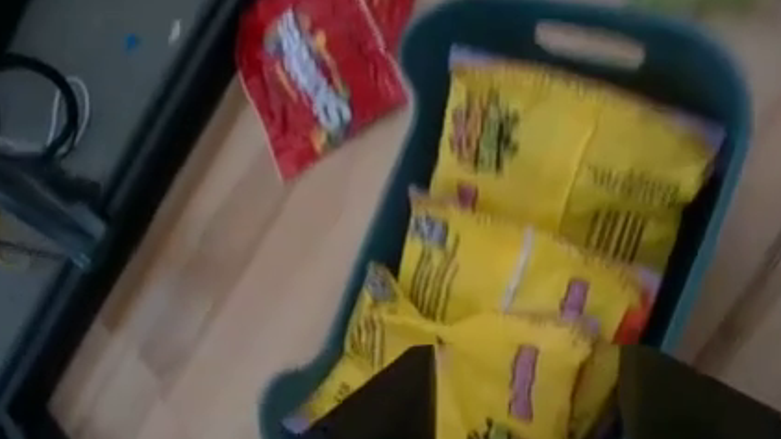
Tell me how to nudge the arm so it's aiming right at the teal bin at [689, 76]. [inches] Round it. Spell it out.
Right two inches, up two inches
How far is the yellow packet at [511, 356] from where the fingertips are (inches)? Round it. Spell it out.
Two inches
Depth reading at the teal bin (inches)? Round it. Spell it out.
Six inches
